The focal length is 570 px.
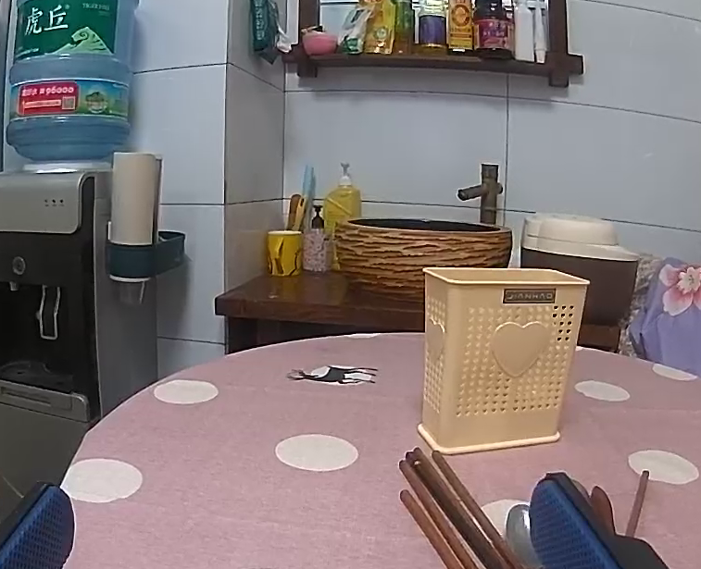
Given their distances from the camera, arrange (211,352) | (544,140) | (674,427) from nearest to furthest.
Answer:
(674,427), (211,352), (544,140)

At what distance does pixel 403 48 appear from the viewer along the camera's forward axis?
1347 mm

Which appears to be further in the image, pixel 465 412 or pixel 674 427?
pixel 674 427

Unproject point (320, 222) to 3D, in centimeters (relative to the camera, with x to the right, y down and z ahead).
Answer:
(-7.2, -15.4, 140.1)

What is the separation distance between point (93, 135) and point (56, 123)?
0.265 feet

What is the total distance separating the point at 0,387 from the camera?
0.987 m

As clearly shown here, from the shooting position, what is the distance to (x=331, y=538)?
0.351 meters

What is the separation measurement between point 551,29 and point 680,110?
1.364ft

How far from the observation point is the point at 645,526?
1.169 ft

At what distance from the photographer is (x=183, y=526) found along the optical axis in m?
0.352

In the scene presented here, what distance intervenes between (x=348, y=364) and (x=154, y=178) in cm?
51.5

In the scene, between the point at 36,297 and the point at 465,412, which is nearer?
the point at 465,412

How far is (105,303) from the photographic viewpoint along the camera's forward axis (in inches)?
39.01

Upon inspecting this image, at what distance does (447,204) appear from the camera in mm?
1471

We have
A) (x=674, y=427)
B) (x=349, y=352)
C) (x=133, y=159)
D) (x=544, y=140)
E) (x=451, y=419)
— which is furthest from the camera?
(x=544, y=140)

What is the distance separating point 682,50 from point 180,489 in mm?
1592

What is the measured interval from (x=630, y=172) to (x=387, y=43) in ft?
2.344

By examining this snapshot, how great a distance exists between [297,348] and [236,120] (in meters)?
0.624

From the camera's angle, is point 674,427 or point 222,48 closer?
point 674,427

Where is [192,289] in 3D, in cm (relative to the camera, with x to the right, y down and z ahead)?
(-34.0, 0.8, 119.4)

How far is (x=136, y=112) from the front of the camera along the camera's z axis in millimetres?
1147

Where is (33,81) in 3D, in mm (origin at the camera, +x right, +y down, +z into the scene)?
(-587, -396, 906)

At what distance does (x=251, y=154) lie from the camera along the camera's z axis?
1273mm
